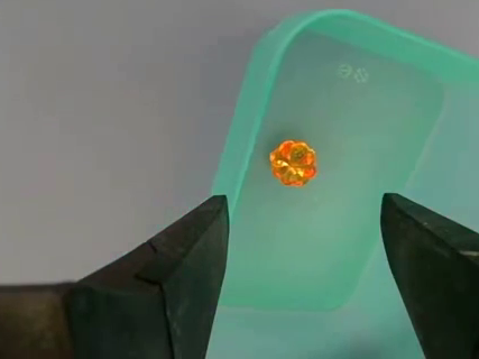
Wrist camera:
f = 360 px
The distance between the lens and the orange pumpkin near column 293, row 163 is 17.7 centimetres.
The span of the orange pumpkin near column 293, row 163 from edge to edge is 2.3 centimetres.
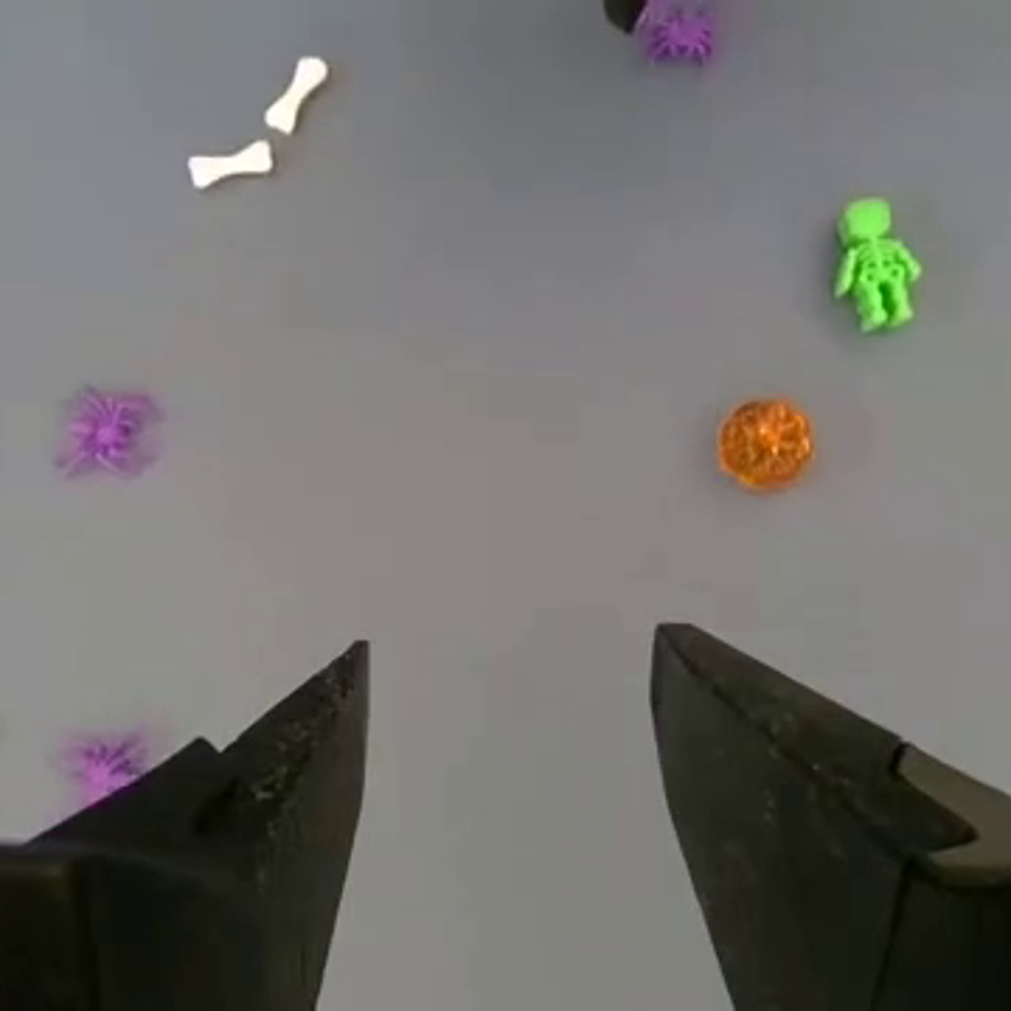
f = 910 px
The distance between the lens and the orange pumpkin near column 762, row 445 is 23.1 centimetres.
